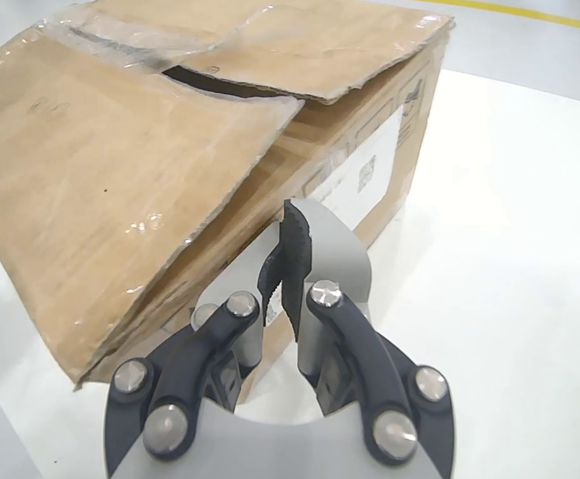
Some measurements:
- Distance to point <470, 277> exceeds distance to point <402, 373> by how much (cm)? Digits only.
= 17.6
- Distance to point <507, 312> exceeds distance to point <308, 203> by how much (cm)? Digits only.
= 11.8
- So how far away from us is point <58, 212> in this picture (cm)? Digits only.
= 13.1
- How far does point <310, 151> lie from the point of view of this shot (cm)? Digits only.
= 13.3
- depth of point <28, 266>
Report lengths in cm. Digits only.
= 12.2
